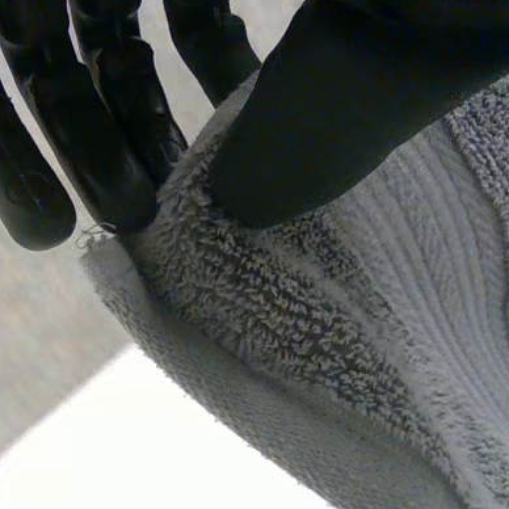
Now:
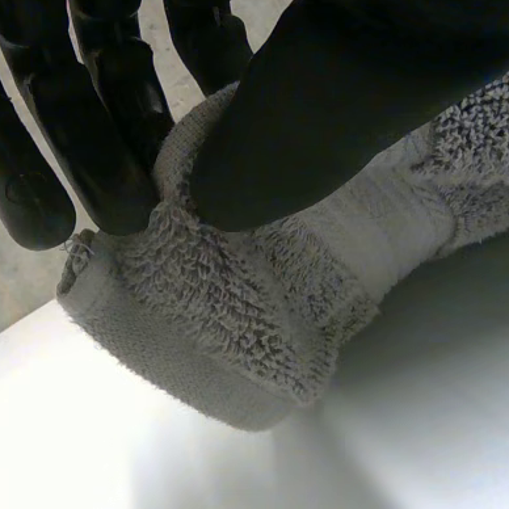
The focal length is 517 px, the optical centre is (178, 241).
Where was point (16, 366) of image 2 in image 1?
out of view
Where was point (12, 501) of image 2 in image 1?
out of view
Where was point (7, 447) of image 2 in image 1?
out of view
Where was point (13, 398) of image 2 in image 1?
out of view
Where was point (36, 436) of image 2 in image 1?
out of view
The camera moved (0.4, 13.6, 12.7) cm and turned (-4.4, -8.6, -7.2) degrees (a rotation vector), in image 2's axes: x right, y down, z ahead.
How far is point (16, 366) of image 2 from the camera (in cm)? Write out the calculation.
Same point in image 1: out of view, so can't triangulate
Depth by eye ≈ 52.0 cm
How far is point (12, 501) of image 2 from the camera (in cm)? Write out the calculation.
Same point in image 1: out of view, so can't triangulate
Depth by eye ≈ 34.2 cm
